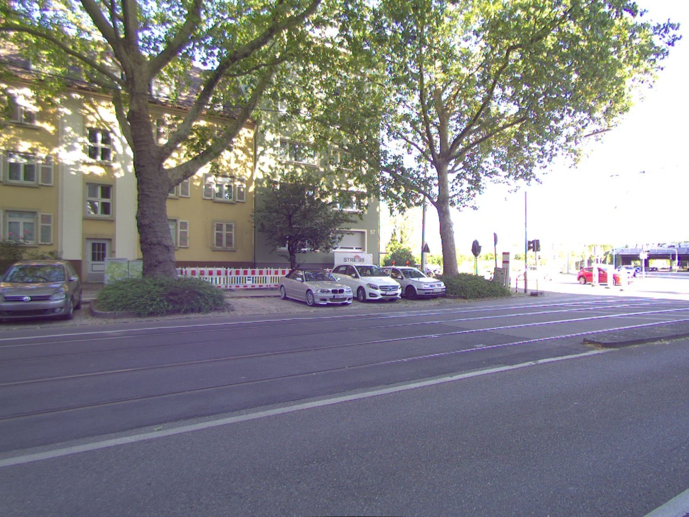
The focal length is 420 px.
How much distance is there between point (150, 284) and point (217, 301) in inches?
83.3

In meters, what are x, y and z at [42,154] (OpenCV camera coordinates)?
(-15.57, -5.16, 22.53)

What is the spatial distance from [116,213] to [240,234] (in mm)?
7064

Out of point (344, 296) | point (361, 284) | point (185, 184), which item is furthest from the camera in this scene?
point (185, 184)

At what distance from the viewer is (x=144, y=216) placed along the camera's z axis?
1421cm

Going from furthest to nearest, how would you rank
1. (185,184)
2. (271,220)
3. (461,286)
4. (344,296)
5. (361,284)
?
(271,220)
(185,184)
(461,286)
(361,284)
(344,296)

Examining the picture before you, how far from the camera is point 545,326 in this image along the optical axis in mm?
9416

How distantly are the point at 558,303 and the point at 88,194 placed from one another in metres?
23.8

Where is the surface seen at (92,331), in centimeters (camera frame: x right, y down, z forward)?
(-508, 142, 874)

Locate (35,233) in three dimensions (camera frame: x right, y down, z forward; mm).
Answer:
(-15816, -1209, 22381)

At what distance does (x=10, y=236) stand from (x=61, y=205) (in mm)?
2718

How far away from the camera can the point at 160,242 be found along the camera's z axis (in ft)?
47.0

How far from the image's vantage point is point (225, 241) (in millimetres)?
27386

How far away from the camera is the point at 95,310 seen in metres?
12.3

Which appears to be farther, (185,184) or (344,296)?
(185,184)

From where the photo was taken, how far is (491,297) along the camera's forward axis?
1884cm

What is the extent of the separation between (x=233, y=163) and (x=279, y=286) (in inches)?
486

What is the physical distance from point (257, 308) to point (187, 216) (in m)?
14.3

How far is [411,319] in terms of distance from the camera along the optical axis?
10788 mm

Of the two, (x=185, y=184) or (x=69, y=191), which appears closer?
(x=69, y=191)

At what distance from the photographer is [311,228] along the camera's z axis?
25.4m

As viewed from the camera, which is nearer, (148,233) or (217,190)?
(148,233)

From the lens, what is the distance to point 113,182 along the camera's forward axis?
2405 cm
